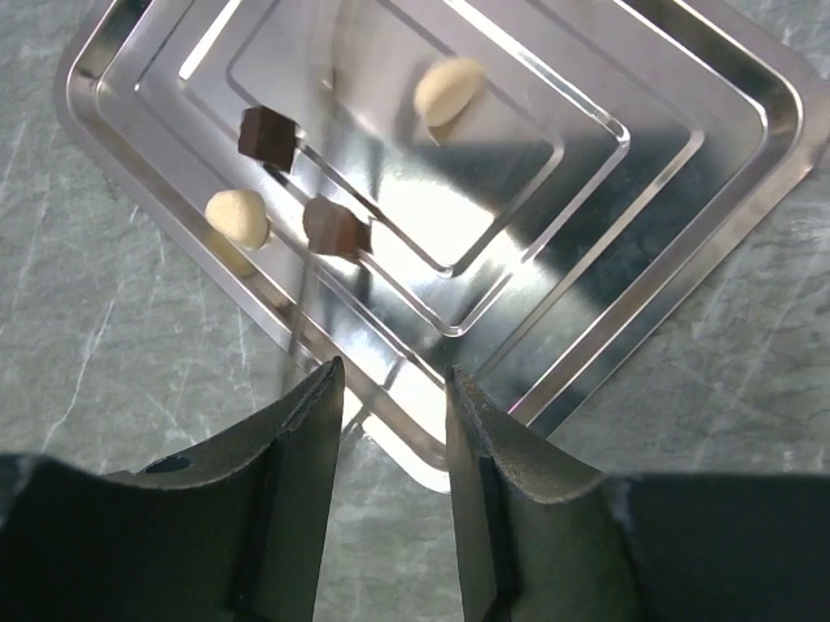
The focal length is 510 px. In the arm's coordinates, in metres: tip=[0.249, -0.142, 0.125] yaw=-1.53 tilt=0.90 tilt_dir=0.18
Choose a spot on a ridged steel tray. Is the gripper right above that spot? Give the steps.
Ridged steel tray: at (636, 132)
Where the gripper would land: (443, 350)
Offset right in the image ≈ 0.092 m
Offset up in the image ≈ 0.105 m
Image right, in the arm's axes = (cos(yaw), sin(yaw)) = (cos(-1.53), sin(-1.53)) = (0.041, -0.999)
Image up, in the arm's axes = (-sin(yaw), cos(yaw)) = (0.999, 0.041)
Move = offset right * image right + offset up * image up = 0.092 * (0.041, -0.999) + 0.105 * (0.999, 0.041) = (0.109, -0.088) m
Target = tip + move = (0.249, -0.142) + (0.109, -0.088) = (0.358, -0.230) m
Distance to move = sqrt(0.109^2 + (-0.088)^2) = 0.140 m
Lined up (within 0.02 m)? 0.140 >= 0.02, so no
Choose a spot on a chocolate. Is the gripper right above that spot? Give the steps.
Chocolate: at (266, 132)
Where the gripper would land: (443, 350)
Offset right in the image ≈ -0.091 m
Offset up in the image ≈ 0.112 m
Image right, in the arm's axes = (cos(yaw), sin(yaw)) = (cos(-1.53), sin(-1.53)) = (0.041, -0.999)
Image up, in the arm's axes = (-sin(yaw), cos(yaw)) = (0.999, 0.041)
Move = offset right * image right + offset up * image up = -0.091 * (0.041, -0.999) + 0.112 * (0.999, 0.041) = (0.108, 0.096) m
Target = tip + move = (0.249, -0.142) + (0.108, 0.096) = (0.357, -0.046) m
Distance to move = sqrt(0.108^2 + 0.096^2) = 0.144 m
Lined up (within 0.02 m)? 0.144 >= 0.02, so no
